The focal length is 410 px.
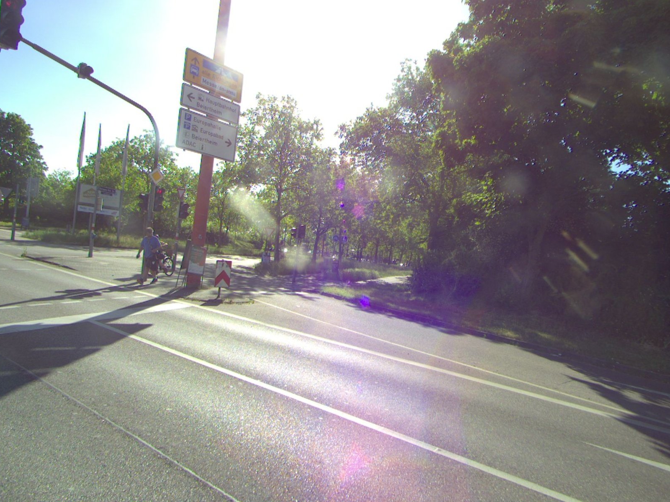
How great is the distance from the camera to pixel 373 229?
30.0m

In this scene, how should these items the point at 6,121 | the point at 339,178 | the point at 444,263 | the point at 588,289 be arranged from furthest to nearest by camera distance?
the point at 6,121, the point at 339,178, the point at 444,263, the point at 588,289

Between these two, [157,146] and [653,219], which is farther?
[157,146]

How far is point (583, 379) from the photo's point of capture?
7.48 m

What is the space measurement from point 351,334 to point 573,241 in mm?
12453

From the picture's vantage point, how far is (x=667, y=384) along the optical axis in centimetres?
805

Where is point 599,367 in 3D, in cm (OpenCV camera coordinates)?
(588, 250, 899)

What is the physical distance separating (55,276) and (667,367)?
16248 mm

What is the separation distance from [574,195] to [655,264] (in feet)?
14.1

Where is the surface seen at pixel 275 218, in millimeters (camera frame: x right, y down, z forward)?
(-5136, -2681, 35854)

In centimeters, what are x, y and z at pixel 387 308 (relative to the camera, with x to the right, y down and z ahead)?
(182, 191, 1432)

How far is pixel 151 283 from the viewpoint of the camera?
13.6 m

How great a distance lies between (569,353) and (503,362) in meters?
2.66

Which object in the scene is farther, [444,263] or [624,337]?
[444,263]

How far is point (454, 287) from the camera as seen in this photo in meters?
15.9

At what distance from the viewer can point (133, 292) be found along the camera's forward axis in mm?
11463

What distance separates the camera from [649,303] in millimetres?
11061

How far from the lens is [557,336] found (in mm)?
11461

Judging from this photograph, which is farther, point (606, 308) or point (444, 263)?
point (444, 263)

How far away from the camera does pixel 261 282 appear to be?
20340 millimetres

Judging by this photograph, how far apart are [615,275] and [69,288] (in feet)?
50.3

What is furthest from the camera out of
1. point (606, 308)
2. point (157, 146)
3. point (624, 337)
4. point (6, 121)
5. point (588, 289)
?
point (6, 121)

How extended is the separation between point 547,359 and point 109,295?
1044 cm
